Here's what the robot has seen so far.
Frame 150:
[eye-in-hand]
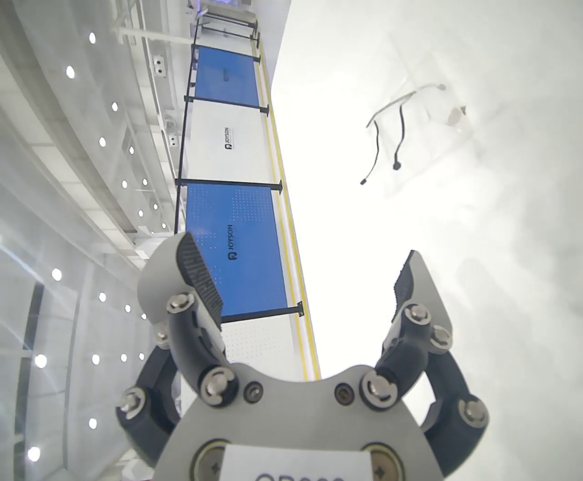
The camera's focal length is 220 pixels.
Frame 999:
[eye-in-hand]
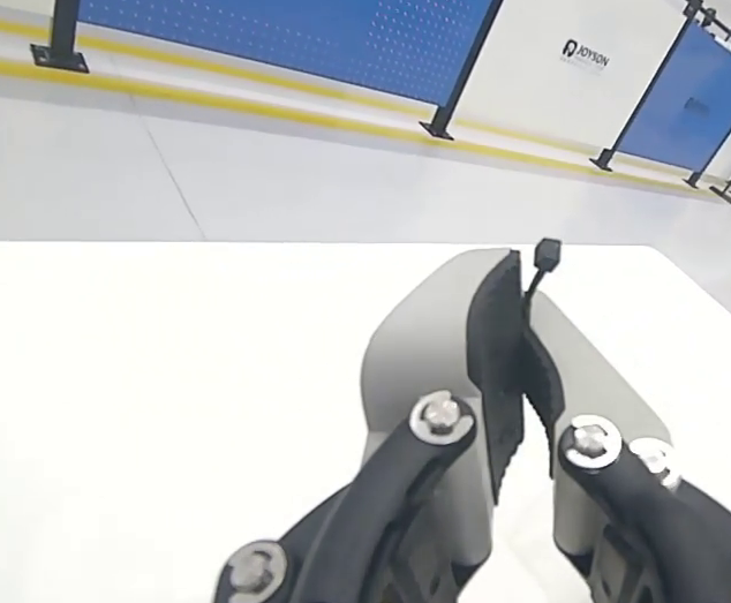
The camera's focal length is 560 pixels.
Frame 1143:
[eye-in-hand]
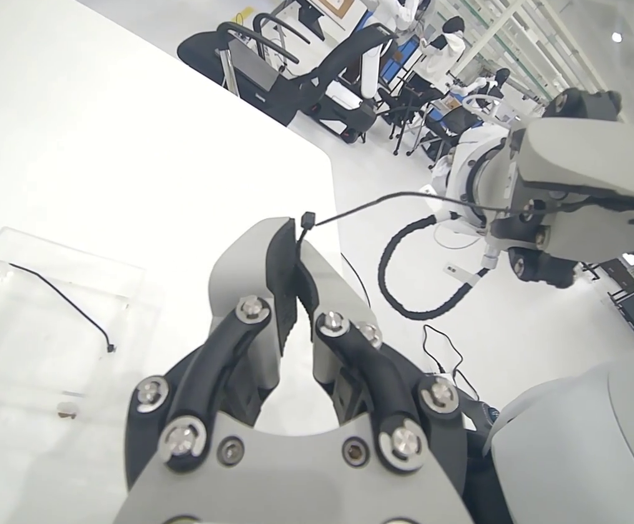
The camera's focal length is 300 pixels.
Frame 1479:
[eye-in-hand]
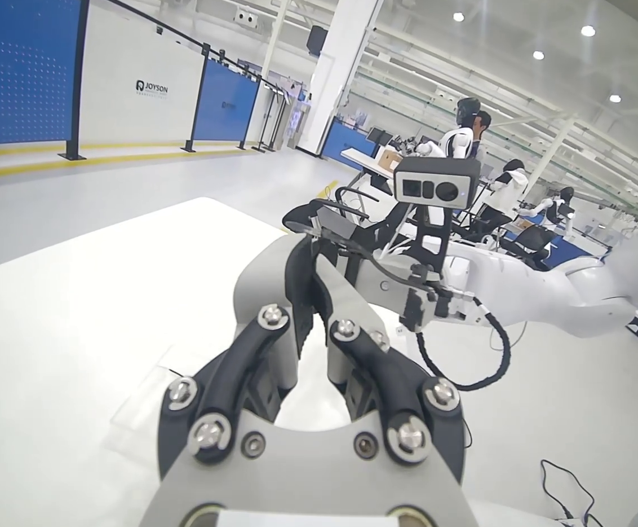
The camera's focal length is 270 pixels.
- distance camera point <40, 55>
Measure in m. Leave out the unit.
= 1.36
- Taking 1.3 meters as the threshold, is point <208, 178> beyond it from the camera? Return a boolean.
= True
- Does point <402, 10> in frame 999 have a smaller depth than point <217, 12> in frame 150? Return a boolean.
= True
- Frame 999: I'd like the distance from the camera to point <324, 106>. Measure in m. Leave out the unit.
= 2.32
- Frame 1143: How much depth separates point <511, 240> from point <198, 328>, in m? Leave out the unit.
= 0.11
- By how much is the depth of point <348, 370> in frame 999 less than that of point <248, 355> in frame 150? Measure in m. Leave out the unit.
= 1.53
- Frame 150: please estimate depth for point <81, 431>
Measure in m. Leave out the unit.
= 3.21
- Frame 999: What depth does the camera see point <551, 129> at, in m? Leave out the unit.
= 2.89
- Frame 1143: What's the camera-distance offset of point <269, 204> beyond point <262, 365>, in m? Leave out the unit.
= 0.33
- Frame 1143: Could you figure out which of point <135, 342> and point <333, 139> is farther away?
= point <333, 139>
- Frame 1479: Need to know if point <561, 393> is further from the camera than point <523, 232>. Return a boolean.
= False
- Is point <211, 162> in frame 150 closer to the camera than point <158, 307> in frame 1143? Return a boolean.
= False
